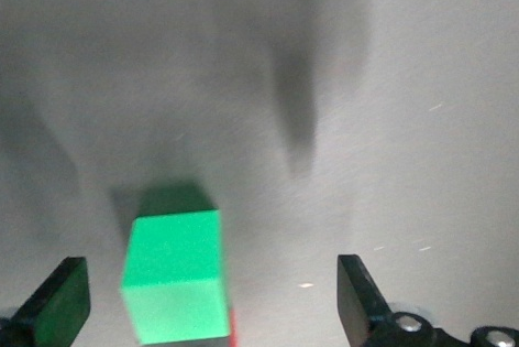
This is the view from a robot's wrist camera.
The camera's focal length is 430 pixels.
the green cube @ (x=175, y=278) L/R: Left
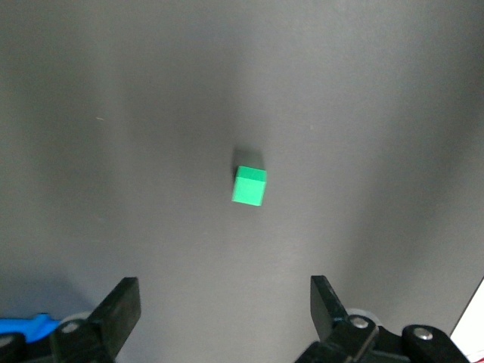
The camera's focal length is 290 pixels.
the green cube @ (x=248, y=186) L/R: Right
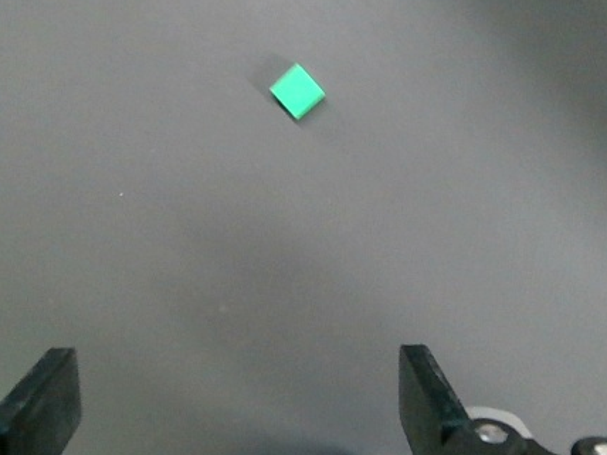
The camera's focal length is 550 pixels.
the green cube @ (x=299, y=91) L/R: Right
